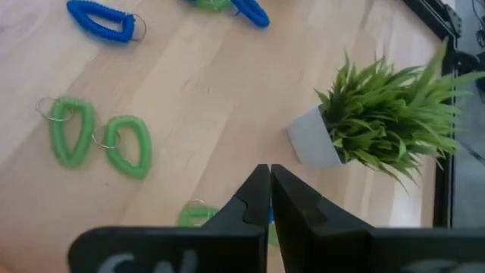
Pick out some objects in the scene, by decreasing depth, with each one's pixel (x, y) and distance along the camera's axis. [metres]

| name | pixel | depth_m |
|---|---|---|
| green coil keychain | [140, 171] | 0.220 |
| green coil keychain | [63, 108] | 0.205 |
| green potted plant | [379, 117] | 0.194 |

